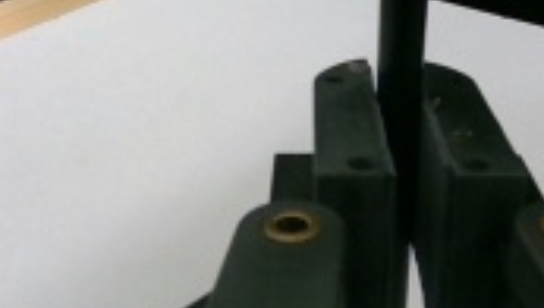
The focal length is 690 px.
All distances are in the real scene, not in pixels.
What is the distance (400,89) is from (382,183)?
0.022 metres

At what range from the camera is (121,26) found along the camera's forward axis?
0.459 m

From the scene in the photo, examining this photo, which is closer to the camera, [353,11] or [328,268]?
[328,268]

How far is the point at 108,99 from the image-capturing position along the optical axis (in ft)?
1.253

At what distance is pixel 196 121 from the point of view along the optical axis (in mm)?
366

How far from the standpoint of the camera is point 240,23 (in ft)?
1.542

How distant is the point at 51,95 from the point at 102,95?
2.7 cm

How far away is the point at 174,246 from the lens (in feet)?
0.945

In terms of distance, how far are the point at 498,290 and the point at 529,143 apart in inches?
11.72

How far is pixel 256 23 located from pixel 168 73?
9.1 centimetres

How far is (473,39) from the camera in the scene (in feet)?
1.520

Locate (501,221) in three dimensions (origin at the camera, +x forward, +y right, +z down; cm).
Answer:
(7.8, 2.7, 0.8)

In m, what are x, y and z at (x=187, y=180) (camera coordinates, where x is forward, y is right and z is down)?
(0.323, -0.038, 0.012)

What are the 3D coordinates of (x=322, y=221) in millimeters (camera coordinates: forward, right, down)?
(72, 5, 7)

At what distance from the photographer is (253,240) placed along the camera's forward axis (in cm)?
7.0

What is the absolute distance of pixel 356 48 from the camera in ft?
1.456

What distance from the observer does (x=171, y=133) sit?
356 mm

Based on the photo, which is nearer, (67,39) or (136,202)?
(136,202)

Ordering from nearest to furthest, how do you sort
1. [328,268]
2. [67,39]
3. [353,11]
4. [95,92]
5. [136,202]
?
1. [328,268]
2. [136,202]
3. [95,92]
4. [67,39]
5. [353,11]

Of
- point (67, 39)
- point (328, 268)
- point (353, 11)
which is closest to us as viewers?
point (328, 268)

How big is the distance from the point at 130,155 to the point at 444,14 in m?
0.277

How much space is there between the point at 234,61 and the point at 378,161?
0.349m

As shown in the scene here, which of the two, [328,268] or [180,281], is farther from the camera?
[180,281]
